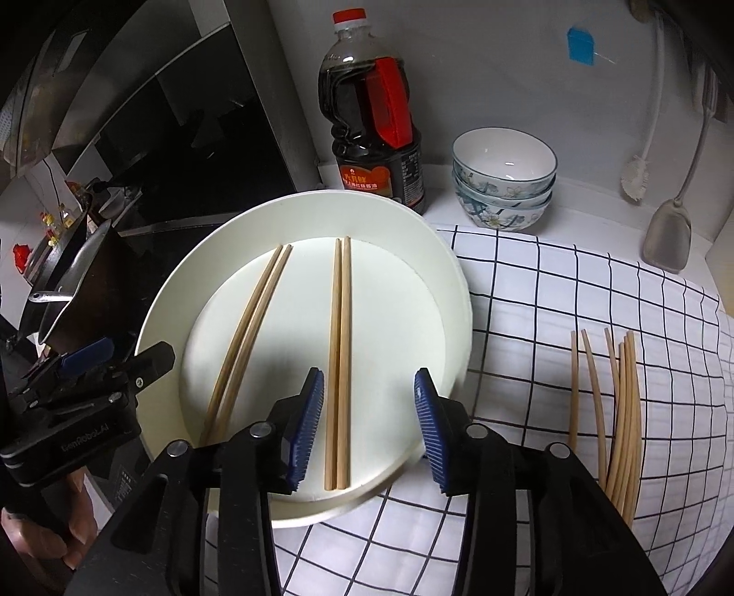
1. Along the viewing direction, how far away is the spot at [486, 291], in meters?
0.257
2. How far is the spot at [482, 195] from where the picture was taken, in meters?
0.246
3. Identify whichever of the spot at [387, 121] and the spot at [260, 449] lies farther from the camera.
spot at [387, 121]
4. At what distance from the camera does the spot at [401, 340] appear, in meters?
0.224
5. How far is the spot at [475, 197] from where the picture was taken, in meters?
0.257
